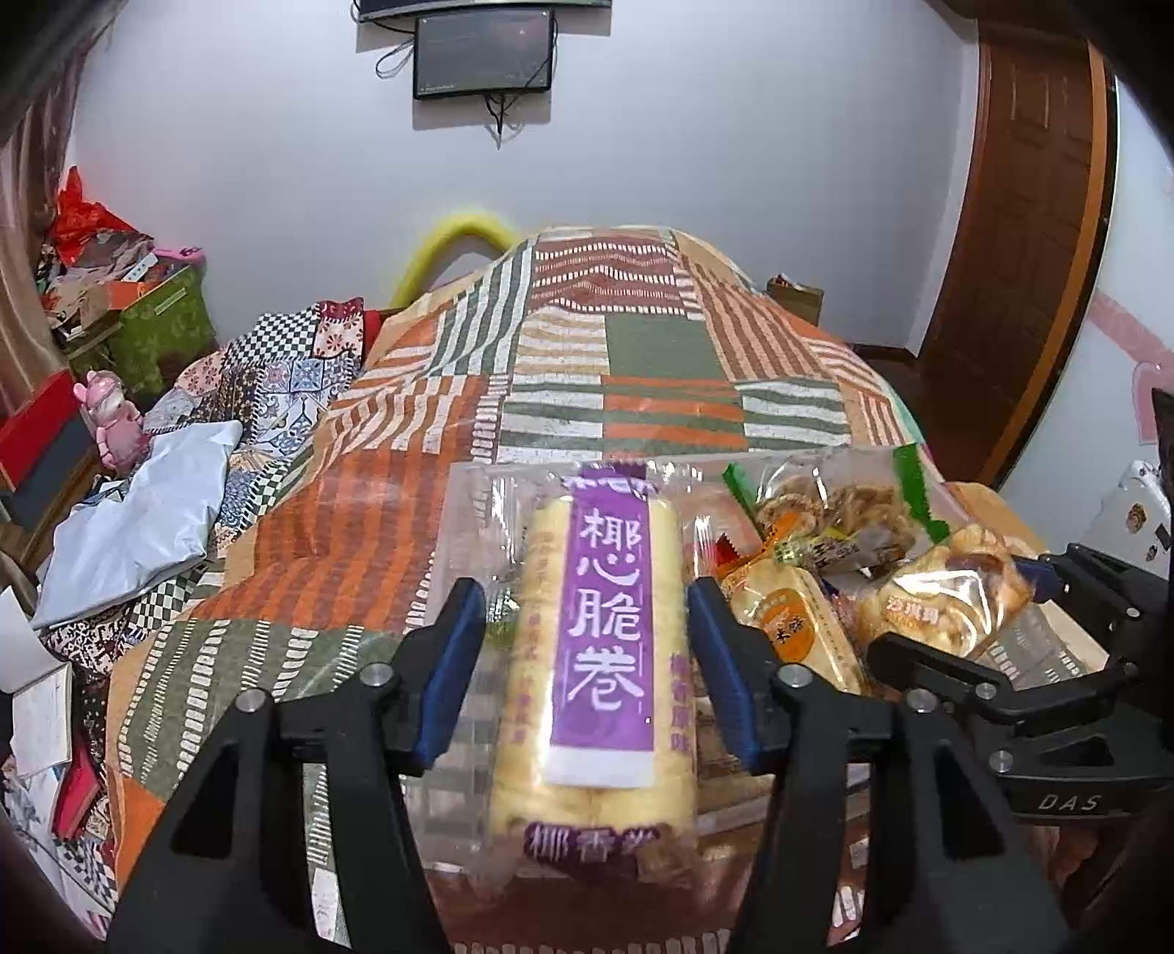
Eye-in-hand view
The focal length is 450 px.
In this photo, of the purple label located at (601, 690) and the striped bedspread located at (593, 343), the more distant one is the striped bedspread.
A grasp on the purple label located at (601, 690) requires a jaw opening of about 2.2 cm.
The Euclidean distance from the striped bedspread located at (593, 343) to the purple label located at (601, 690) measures 37.2 cm.
